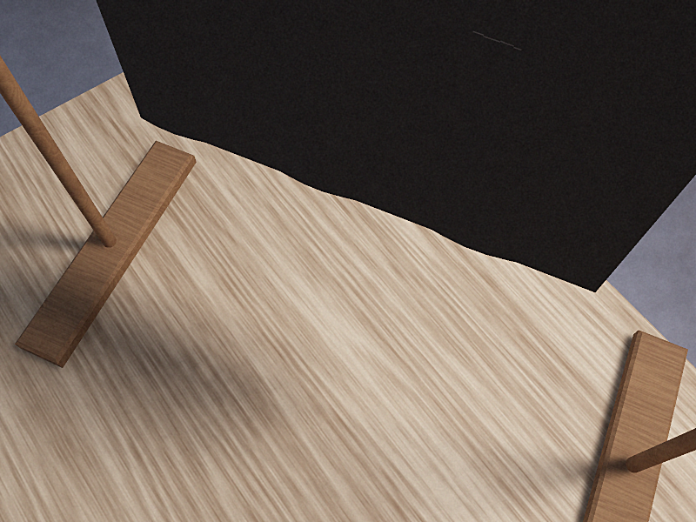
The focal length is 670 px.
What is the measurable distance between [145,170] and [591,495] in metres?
0.337

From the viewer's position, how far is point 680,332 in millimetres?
1254

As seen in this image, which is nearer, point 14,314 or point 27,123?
point 27,123

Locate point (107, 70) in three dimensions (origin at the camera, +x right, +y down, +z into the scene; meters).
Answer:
(-0.536, -0.424, 1.504)

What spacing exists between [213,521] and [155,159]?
0.766ft

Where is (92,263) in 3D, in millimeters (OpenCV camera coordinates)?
(-158, 1, 418)

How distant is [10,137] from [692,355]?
1.183 meters

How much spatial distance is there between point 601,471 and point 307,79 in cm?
28.9

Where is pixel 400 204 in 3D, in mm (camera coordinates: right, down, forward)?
(17, -18, 222)

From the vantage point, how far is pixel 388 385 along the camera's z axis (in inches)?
15.73

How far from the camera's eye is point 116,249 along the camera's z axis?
16.64 inches

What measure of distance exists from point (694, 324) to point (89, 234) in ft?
3.827

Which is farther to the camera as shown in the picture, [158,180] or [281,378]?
[158,180]

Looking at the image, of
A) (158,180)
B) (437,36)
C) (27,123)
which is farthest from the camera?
(158,180)

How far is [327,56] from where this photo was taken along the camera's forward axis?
176mm

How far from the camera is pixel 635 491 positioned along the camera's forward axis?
1.194 ft

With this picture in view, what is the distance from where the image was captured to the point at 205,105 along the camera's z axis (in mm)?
220

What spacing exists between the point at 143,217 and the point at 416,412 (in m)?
0.211

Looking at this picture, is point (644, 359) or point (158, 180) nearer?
point (644, 359)

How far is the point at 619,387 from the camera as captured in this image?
399mm

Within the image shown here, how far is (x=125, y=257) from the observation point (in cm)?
42.2

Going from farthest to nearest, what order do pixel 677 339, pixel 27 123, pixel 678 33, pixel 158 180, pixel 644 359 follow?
pixel 677 339
pixel 158 180
pixel 644 359
pixel 27 123
pixel 678 33

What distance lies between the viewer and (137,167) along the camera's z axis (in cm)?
45.2
